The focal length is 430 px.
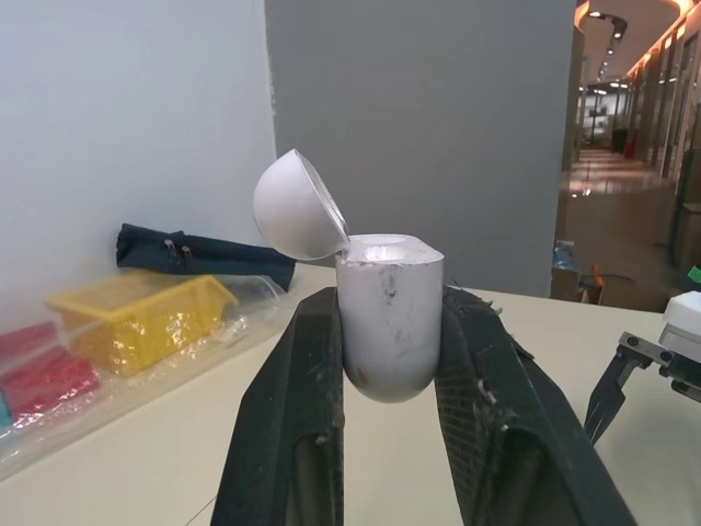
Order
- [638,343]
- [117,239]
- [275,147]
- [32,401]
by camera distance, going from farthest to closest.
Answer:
[275,147] → [117,239] → [32,401] → [638,343]

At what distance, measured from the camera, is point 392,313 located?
0.250 ft

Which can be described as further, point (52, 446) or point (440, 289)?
point (52, 446)

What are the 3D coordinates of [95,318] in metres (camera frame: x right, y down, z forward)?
(-0.286, 0.057, 0.462)

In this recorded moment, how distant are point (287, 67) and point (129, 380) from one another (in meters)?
0.71

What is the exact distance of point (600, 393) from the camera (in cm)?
26.8

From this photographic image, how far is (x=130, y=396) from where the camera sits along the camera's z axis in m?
0.40

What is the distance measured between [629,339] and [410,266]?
24.4 cm

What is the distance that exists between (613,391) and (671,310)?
0.06 metres

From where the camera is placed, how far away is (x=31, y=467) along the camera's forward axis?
315mm

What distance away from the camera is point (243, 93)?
0.82 meters

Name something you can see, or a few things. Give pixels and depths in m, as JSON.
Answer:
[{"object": "case", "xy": [388, 319], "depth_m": 0.076}]

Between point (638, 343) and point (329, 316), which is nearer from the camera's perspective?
point (329, 316)

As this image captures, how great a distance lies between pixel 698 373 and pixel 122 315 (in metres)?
0.51

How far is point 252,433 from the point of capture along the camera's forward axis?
61 mm

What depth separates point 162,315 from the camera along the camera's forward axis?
49.0cm

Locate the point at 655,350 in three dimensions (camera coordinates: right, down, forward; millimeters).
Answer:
(176, 48, 244)

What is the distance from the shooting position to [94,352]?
1.425ft
